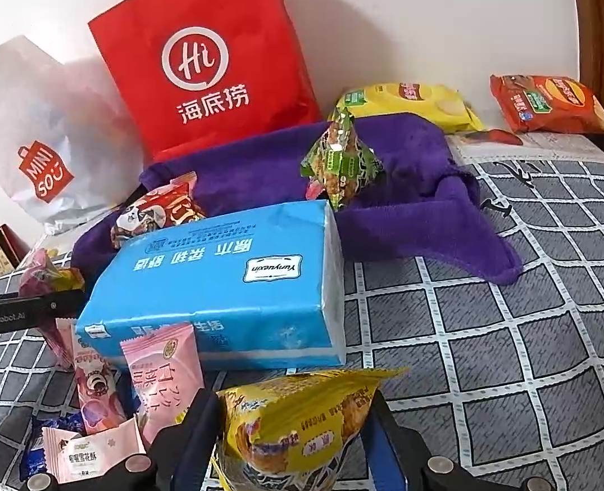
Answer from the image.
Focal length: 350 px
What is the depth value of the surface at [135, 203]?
12.2 inches
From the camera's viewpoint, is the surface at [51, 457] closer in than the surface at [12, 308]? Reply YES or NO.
YES
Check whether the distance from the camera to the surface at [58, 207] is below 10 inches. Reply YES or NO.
NO
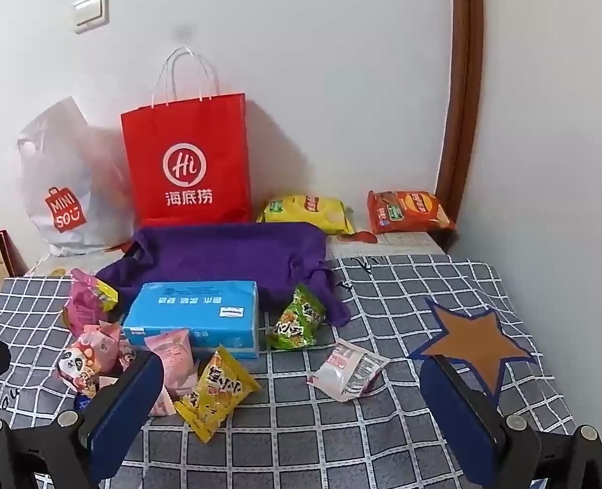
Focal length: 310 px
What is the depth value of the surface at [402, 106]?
23.9 inches
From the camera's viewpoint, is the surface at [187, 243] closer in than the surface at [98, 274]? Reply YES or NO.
NO
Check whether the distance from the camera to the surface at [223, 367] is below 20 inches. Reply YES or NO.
YES
